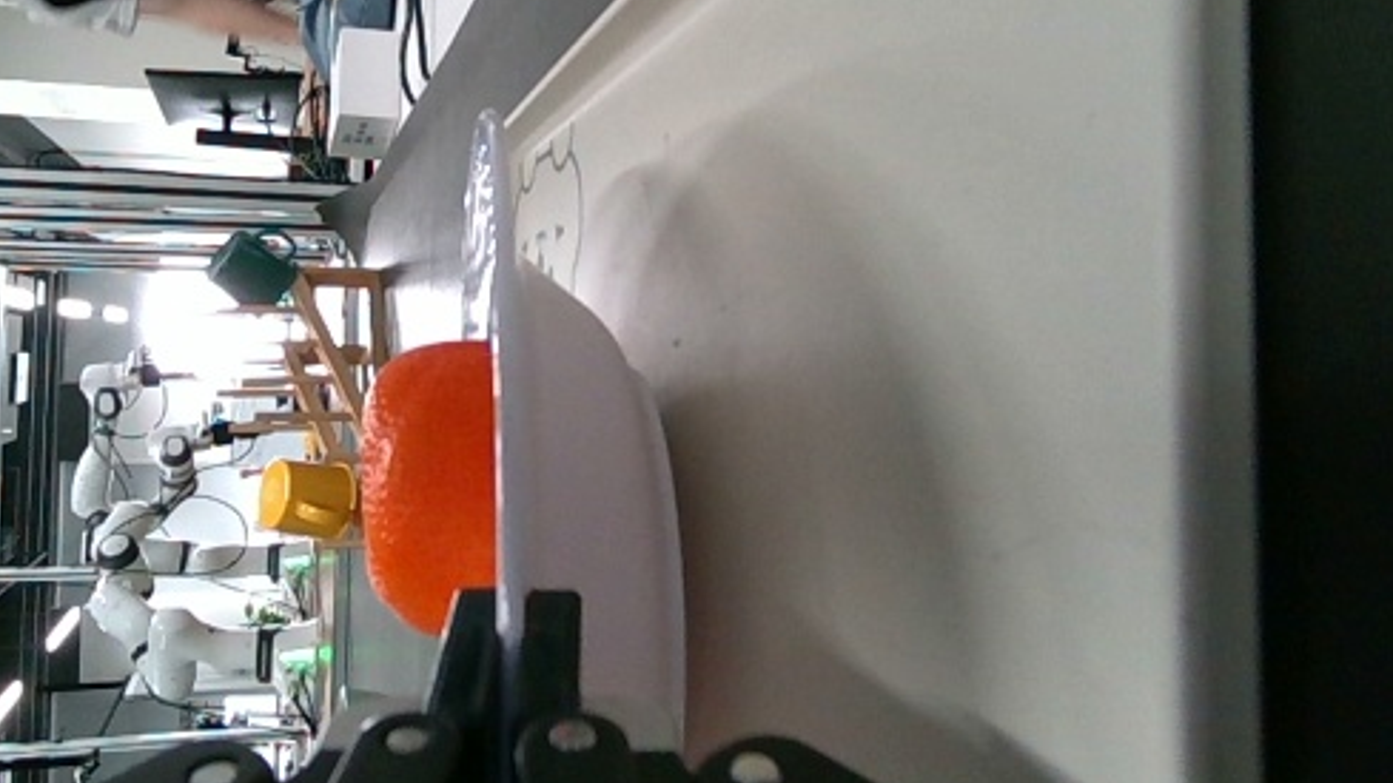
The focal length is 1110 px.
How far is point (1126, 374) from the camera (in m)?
0.110
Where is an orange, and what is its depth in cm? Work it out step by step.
Position in the image: (428, 422)
Endpoints: (428, 345), (428, 633)
Size in pixels = 633 - 345 = 288 px
Physical size: about 5.7 cm
Distance from the camera = focal length * physical size / size in pixels = 1110 * 5.7 / 288 = 22.0 cm
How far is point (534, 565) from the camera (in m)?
0.159
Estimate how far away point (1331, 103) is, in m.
0.091
